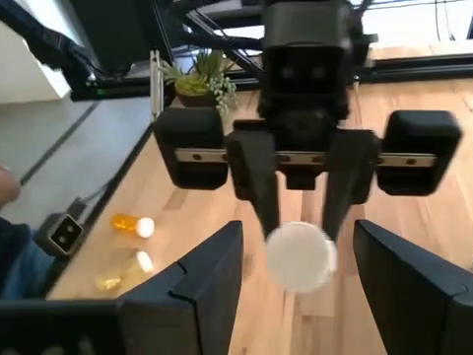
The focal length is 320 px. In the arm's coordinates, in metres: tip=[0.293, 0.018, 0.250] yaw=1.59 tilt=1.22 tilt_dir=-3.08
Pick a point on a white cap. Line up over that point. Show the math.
White cap: at (299, 255)
Where the gripper would land: (307, 262)
Gap right in the image ~ -0.003 m
Gap up in the image ~ 0.003 m
Image right, in the arm's axes = (cos(yaw), sin(yaw)) = (cos(1.59), sin(1.59)) = (-0.019, 1.000)
Image up, in the arm's axes = (-sin(yaw), cos(yaw)) = (-1.000, -0.019)
Move = gap right * image right + gap up * image up = -0.003 * (-0.019, 1.000) + 0.003 * (-1.000, -0.019) = (-0.003, -0.003) m
New position = tip + move = (0.293, 0.018) + (-0.003, -0.003) = (0.290, 0.015) m
Length of the move = sqrt((-0.003)**2 + (-0.003)**2) = 0.004 m
Lined up before the move (within 0.02 m)? 0.004 < 0.02, so yes
